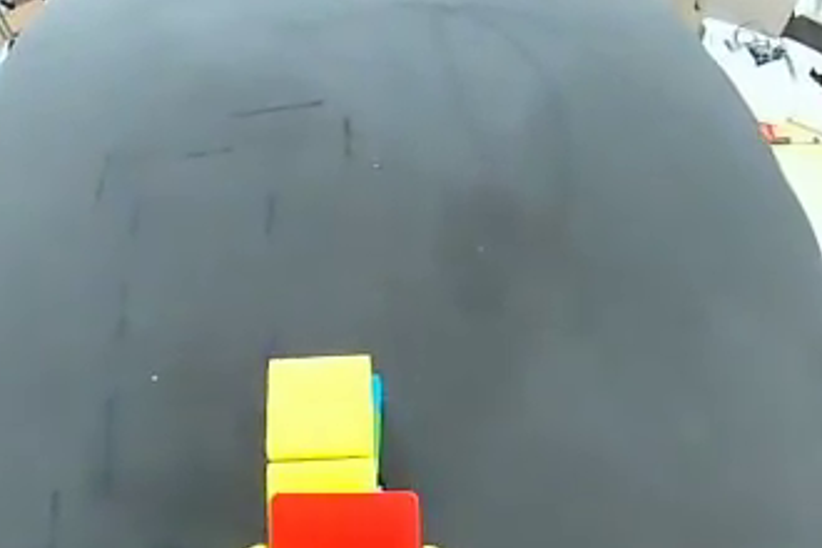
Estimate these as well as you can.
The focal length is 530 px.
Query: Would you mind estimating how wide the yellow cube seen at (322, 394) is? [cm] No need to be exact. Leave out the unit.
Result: 3
